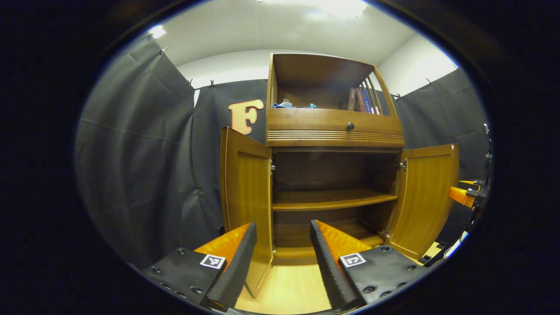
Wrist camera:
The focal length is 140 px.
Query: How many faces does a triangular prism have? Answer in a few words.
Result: Five faces
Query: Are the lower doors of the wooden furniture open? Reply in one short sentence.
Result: Yes, both of the lower doors are open.
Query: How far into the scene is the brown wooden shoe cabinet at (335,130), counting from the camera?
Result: Approx. 439 millimetres
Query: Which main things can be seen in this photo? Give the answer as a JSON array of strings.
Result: ["wooden cabinet", "books", "letter F decoration", "dark curtains", "gripper fingers"]
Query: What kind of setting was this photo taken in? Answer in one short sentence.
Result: It is an indoor space with dark fabric hung around it and a pale ceiling above.
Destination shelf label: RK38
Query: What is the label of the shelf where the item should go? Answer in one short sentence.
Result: The item should go to the shelf labelled RK38.
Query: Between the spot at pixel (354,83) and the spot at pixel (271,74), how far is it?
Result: Approx. 592 millimetres
